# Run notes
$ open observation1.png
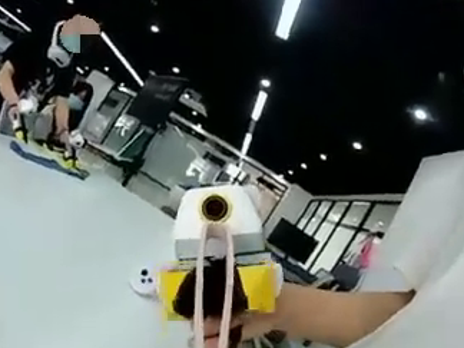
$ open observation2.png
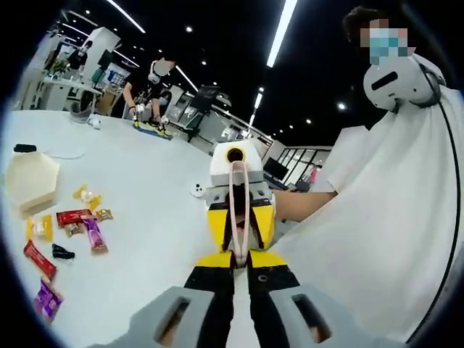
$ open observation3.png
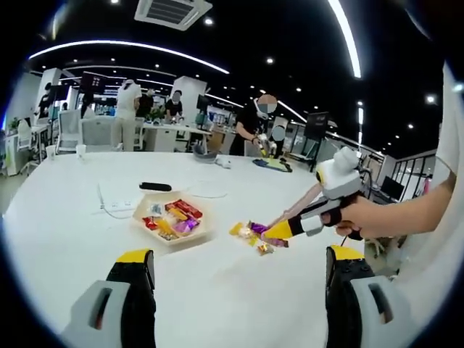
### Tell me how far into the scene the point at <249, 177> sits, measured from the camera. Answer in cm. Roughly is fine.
around 91 cm

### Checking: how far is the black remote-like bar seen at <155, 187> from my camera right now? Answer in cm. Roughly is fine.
around 48 cm

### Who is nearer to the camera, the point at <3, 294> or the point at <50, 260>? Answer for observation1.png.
the point at <3, 294>

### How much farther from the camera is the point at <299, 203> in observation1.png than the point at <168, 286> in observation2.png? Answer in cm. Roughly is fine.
607 cm

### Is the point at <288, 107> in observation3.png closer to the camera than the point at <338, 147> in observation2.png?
nope

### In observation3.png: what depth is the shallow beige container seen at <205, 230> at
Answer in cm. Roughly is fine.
around 34 cm

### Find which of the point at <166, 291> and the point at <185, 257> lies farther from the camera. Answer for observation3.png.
the point at <185, 257>

